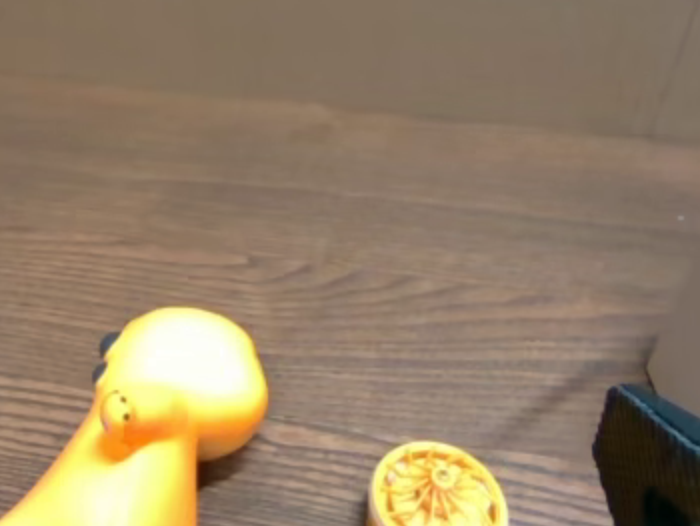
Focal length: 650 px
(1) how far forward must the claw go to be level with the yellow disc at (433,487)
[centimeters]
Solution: 10.1cm.
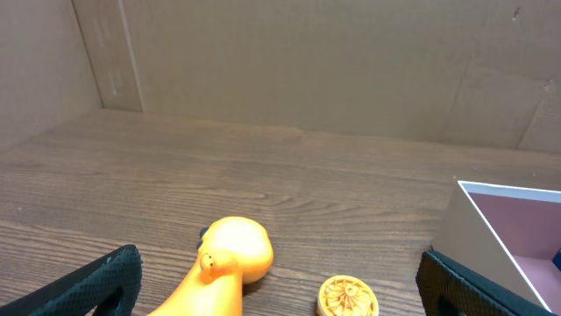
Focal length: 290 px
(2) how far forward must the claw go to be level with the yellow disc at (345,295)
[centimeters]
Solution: 10.1cm.
